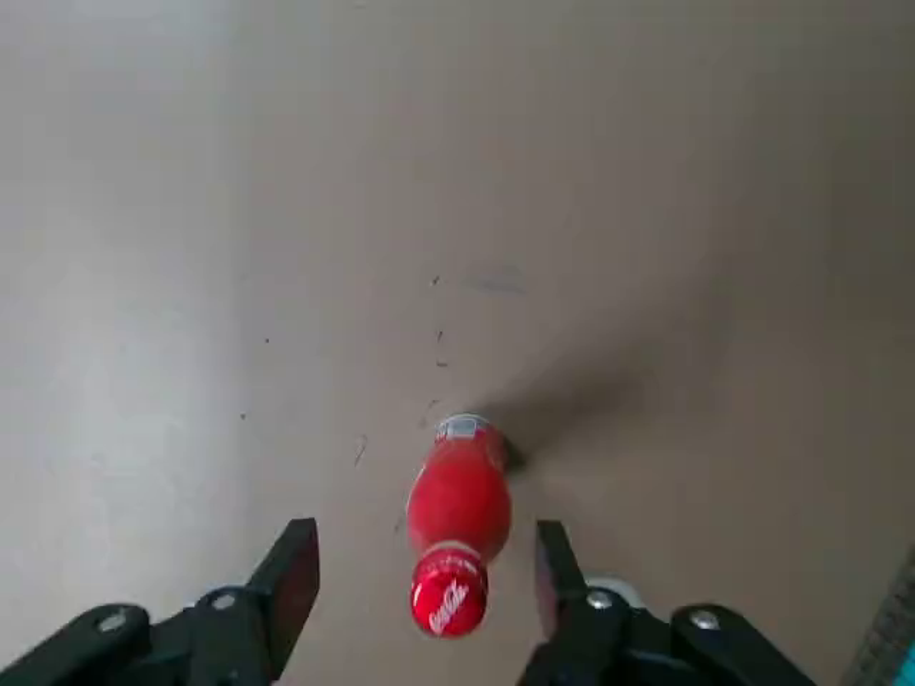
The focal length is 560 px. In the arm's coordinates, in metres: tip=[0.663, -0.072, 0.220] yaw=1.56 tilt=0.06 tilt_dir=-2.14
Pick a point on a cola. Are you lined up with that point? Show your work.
Cola: at (458, 523)
Spot straight below the gripper: (464, 401)
Error right in the picture ≈ 0.004 m
Error up in the picture ≈ -0.024 m
Picture right, in the arm's axes = (cos(yaw), sin(yaw)) = (cos(1.56), sin(1.56)) = (0.011, 1.000)
Picture up, in the arm's axes = (-sin(yaw), cos(yaw)) = (-1.000, 0.011)
Move = error right × picture right + error up × picture up = 0.004 × (0.011, 1.000) + (-0.024) × (-1.000, 0.011) = (0.024, 0.004) m
New position = tip + move = (0.663, -0.072) + (0.024, 0.004) = (0.687, -0.068) m
Distance to move = √(0.024² + 0.004²) = 0.024 m
Lined up (within 0.02 m)? 0.024 ≥ 0.02, so no
